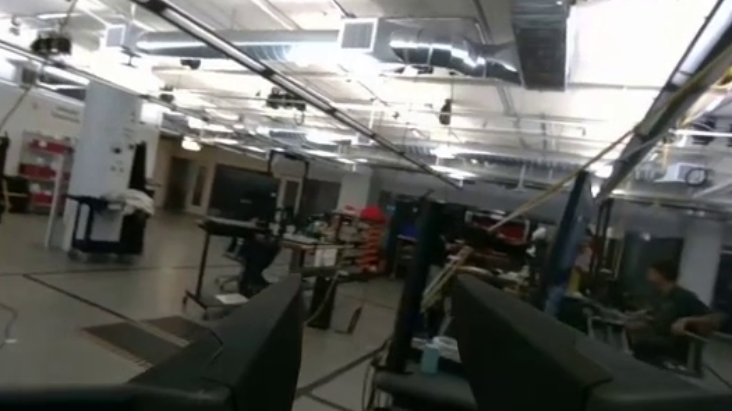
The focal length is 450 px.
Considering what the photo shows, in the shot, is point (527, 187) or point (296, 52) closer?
point (296, 52)

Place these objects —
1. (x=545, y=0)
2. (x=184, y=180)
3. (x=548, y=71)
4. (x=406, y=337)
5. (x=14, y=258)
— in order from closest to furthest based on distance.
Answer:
(x=406, y=337), (x=545, y=0), (x=548, y=71), (x=14, y=258), (x=184, y=180)

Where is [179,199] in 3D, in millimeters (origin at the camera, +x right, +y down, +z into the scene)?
(-2444, -71, 5756)

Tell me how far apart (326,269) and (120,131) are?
2.947m

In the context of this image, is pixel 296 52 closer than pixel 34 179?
Yes

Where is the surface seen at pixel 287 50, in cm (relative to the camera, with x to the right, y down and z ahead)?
(-68.4, -134.3, 391.4)

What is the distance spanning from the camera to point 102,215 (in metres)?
5.216

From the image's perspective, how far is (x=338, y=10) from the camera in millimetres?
3783

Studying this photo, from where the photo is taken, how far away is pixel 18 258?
4.664 m

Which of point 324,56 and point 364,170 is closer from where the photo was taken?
point 324,56

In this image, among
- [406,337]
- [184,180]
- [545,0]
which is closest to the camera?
[406,337]

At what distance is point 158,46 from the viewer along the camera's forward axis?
4.404 m

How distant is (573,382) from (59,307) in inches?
175.07

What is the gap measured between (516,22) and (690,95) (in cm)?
105.3

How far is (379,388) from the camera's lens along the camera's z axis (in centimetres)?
98.9

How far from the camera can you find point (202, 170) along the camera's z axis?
18.829 feet

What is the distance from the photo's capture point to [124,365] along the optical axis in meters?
2.843

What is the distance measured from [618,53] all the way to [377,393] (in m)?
3.343

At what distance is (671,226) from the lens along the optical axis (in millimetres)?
5130

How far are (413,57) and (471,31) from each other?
20.99 inches

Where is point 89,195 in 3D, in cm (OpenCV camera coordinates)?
(-313.6, -11.1, 492.1)

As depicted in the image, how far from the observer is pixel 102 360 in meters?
2.844

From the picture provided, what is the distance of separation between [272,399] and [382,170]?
5.775m
